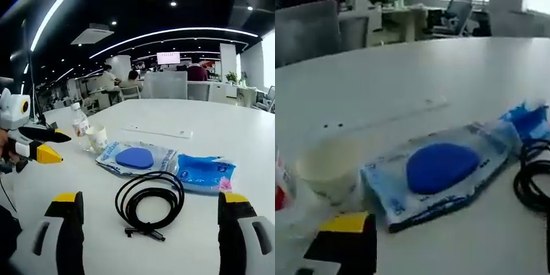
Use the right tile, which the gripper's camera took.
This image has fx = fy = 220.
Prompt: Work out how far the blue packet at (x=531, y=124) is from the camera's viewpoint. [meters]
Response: Roughly 0.350 meters from the viewpoint.

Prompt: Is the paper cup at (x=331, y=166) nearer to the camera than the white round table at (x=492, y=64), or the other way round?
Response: the paper cup

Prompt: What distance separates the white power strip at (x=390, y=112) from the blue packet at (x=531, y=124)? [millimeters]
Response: Close to 276 millimeters.

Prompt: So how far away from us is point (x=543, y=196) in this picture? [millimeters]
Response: Maybe 239 millimeters.

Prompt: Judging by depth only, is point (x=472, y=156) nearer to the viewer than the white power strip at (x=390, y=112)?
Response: yes

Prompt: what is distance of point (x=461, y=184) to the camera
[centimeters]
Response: It's roughly 27.4 centimeters from the lens.

